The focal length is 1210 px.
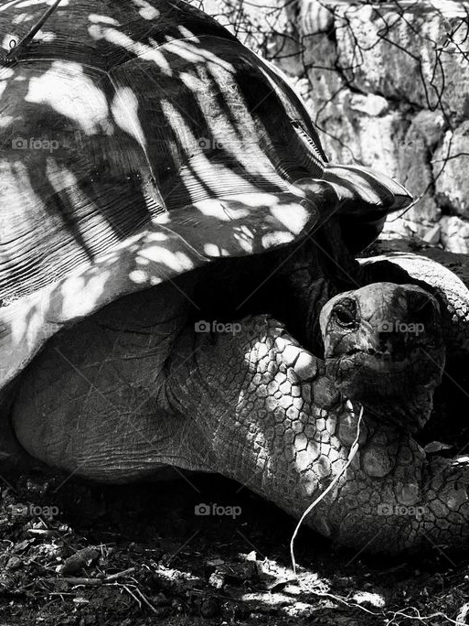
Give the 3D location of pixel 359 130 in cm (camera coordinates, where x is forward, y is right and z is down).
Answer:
(468, 49, -71)

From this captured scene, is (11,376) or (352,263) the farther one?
(352,263)

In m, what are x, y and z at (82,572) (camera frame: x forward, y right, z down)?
(2.91, -0.36, 0.62)

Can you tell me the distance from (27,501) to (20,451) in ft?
0.44

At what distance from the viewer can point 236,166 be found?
3057mm

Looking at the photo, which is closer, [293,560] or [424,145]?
[293,560]

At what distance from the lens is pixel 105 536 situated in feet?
10.0

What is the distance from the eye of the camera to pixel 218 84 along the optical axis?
313 centimetres

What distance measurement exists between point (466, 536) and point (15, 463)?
3.87 feet

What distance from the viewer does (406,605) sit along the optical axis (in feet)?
8.91

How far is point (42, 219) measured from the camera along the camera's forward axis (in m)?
2.91

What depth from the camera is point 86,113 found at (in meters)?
2.95

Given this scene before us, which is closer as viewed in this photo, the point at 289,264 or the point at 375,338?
the point at 375,338

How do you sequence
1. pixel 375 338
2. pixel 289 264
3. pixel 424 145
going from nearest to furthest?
pixel 375 338
pixel 289 264
pixel 424 145

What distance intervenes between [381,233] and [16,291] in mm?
1960

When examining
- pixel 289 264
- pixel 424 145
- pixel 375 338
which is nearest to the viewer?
pixel 375 338

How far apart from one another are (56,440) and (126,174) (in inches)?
27.9

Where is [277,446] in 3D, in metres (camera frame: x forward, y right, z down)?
(2.83, 0.10, 0.31)

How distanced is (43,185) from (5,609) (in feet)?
3.29

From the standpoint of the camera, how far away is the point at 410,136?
14.8 ft

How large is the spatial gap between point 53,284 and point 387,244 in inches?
71.2

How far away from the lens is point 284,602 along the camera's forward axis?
2.79m

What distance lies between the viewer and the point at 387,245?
4.32m
